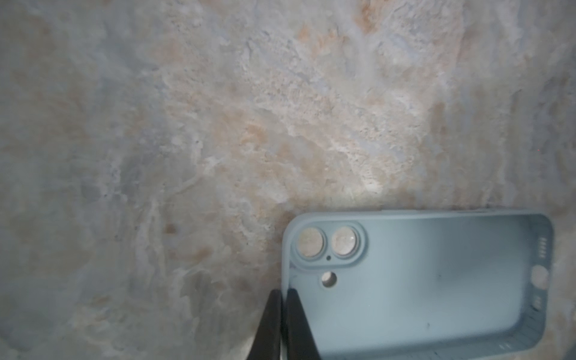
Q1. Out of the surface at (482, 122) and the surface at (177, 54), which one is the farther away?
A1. the surface at (482, 122)

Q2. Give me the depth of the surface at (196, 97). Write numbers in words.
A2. nine centimetres

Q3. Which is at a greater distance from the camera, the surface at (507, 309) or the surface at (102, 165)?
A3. the surface at (507, 309)

